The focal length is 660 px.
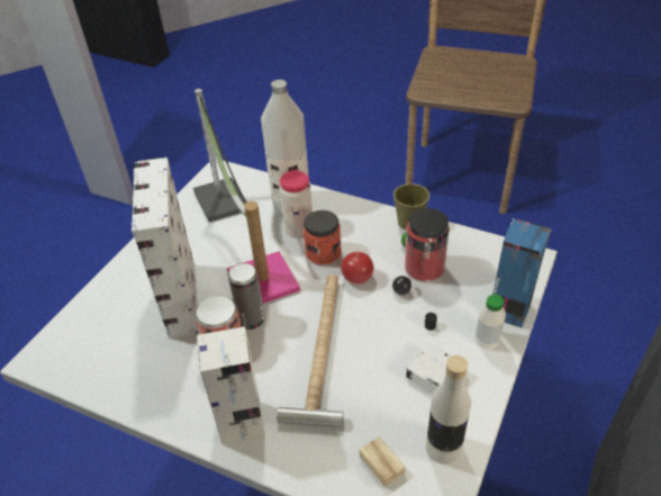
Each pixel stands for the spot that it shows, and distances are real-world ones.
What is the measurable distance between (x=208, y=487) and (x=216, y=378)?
95.5 centimetres

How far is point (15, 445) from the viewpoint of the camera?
1.91 metres

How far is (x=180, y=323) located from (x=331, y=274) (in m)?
0.31

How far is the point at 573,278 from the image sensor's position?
7.552 feet

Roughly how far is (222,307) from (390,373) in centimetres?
32.5

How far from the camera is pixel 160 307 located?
1.21 m

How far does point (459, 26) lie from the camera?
2.52 meters

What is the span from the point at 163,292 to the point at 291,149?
41.3 centimetres

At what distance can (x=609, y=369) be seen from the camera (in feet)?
6.61

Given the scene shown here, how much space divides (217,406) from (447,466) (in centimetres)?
38.1

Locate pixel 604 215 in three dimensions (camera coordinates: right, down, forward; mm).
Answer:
(1069, -127, 2539)

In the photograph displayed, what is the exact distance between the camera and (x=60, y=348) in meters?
1.26

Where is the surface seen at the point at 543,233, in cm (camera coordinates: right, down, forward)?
(37.3, -2.5, 114.1)

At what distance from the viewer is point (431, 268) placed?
1.31 metres

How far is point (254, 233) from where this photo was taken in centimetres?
125.6

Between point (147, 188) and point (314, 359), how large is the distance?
0.42 metres

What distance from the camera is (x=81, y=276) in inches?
94.80

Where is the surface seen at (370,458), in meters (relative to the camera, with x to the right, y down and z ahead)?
(0.064, 0.336, 1.041)
